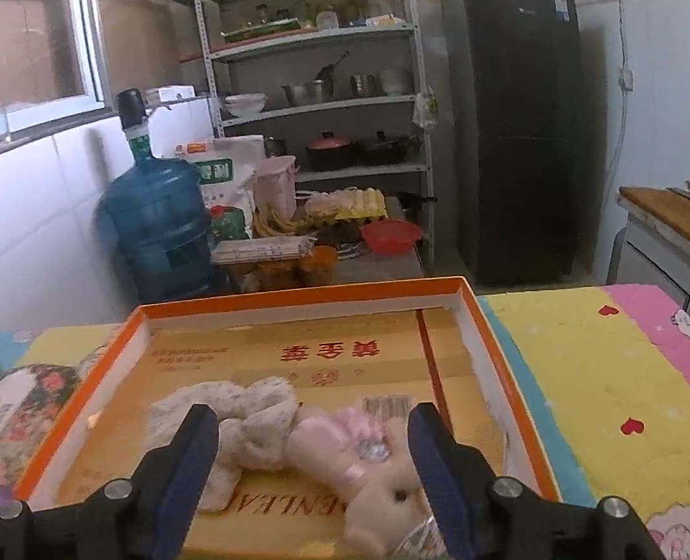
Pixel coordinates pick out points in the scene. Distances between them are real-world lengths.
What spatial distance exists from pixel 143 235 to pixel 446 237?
1.762 meters

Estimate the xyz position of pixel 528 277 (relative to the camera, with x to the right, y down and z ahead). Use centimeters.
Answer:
(95.4, -2.7, 188.9)

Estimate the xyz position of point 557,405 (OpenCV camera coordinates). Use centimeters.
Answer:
(14.3, 8.0, 22.4)

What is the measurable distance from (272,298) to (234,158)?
1033mm

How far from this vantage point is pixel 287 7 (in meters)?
1.732

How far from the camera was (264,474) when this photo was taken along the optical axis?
20.1 cm

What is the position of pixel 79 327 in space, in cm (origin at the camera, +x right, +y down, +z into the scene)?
(-31.1, 5.2, 38.4)

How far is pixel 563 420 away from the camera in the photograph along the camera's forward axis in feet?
0.697

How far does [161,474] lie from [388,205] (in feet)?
4.821

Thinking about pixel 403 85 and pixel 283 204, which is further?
pixel 403 85

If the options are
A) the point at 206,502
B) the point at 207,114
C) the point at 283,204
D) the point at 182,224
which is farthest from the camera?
the point at 207,114

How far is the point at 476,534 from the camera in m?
0.062

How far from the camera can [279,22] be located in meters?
1.520

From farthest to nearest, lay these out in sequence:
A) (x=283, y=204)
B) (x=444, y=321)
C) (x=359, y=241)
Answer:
(x=283, y=204) > (x=359, y=241) > (x=444, y=321)

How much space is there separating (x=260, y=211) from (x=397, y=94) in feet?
3.480

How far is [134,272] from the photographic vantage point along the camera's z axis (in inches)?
37.46

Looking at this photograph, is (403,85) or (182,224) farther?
(403,85)

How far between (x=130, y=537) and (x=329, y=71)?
7.095ft

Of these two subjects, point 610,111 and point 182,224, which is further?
point 610,111

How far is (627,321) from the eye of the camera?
288 millimetres

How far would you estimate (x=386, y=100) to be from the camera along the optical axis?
1727 millimetres

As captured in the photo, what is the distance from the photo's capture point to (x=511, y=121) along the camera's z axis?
152.9 cm

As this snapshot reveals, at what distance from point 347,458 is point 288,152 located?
2078 millimetres
